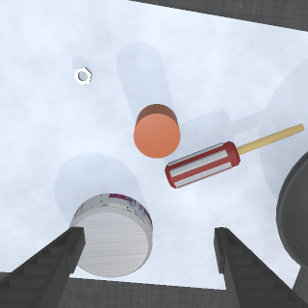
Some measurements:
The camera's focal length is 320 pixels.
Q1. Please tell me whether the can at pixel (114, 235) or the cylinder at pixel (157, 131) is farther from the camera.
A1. the can

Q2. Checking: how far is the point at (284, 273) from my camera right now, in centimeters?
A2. Estimated at 36.8 centimeters.

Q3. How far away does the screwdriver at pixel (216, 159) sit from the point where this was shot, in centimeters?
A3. 28.9 centimeters from the camera.

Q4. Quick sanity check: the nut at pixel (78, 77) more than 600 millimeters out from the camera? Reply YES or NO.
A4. NO

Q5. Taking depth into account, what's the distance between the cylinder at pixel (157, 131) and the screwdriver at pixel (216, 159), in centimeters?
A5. Around 6.4 centimeters, point to point.

